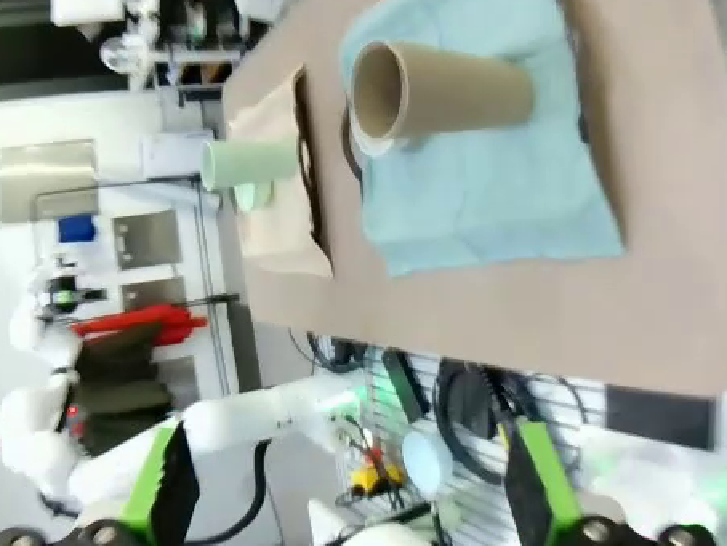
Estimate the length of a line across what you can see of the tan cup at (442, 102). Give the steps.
Actual size ≈ 7.0 cm
Edges: (442, 50), (442, 132)
Size in the image = 132 − 50 = 82 px
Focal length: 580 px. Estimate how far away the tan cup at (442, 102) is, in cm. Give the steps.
Depth = focal length × actual size ÷ size in the image = 580 × 7.0 ÷ 82 = 49.5 cm
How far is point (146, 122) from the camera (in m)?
4.502
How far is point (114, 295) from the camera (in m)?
4.356
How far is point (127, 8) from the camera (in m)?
3.177
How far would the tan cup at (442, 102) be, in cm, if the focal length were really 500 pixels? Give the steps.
Depth = focal length × actual size ÷ size in the image = 500 × 7.0 ÷ 82 = 42.7 cm
